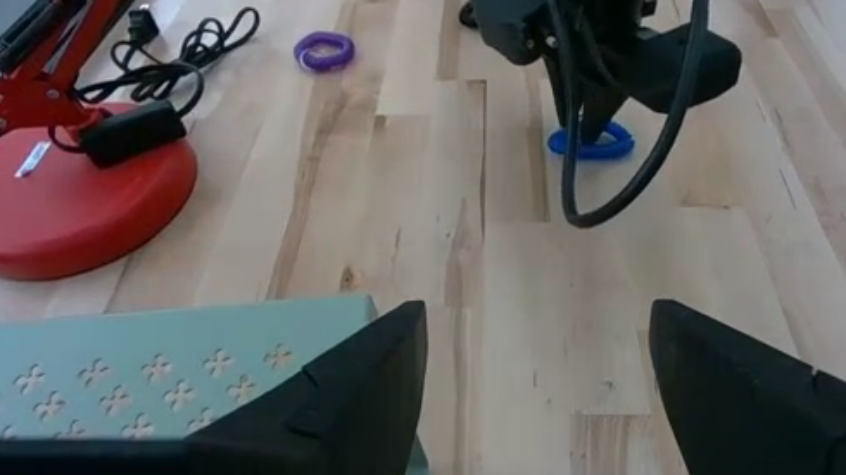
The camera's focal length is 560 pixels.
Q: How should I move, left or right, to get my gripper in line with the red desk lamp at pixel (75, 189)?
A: left
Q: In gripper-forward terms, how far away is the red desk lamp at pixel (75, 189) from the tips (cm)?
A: 24.9 cm
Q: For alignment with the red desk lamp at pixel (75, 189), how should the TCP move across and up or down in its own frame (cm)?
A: 28.3 cm to the left; 4.7 cm down
